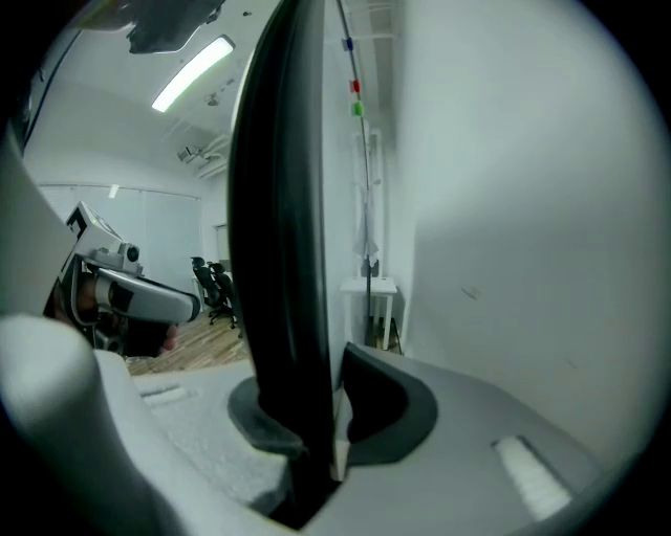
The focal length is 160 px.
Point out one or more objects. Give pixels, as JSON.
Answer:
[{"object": "small white table", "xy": [384, 286]}]

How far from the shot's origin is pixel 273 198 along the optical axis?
0.145ft
